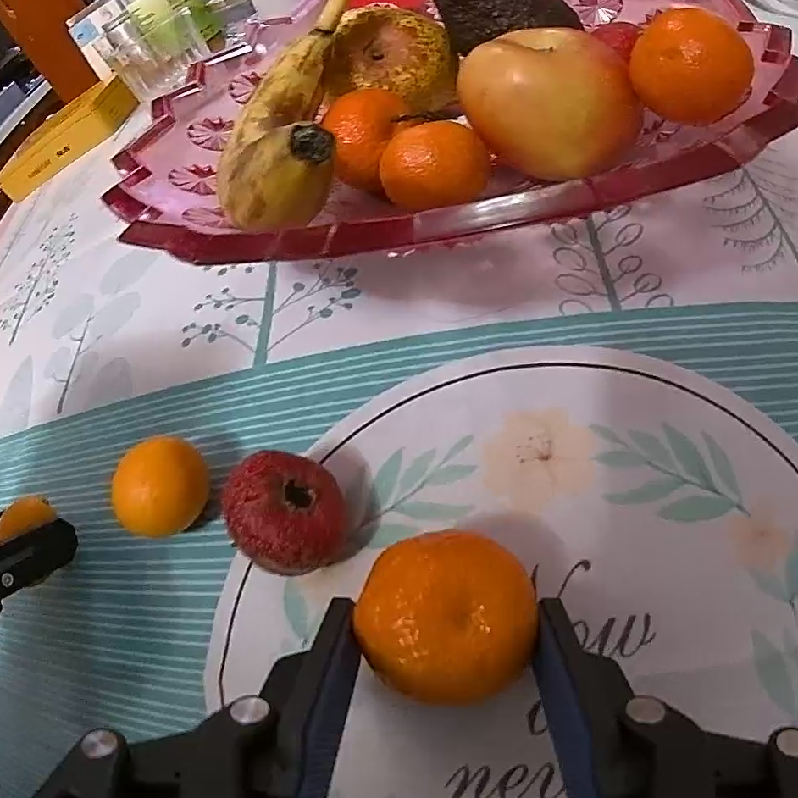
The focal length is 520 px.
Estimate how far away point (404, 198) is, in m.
0.16
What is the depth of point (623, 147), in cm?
14.6
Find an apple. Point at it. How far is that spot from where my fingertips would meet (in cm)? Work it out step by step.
Where the fingertips would meet: at (449, 618), depth ≈ 12.9 cm
Apple: at (285, 514), depth ≈ 12.6 cm
Ahead = object depth - fingertip depth = 12.6 - 12.9 = -0.3 cm
Right of the fingertips ≈ -4.1 cm
Down from the fingertips ≈ -2.7 cm
Total distance = √(ahead² + right² + down²) = √((-0.3)² + (-4.1)² + (-2.7)²) = 4.9 cm
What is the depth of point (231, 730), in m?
0.07
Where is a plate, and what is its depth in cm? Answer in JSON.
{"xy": [163, 196], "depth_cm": 14.7}
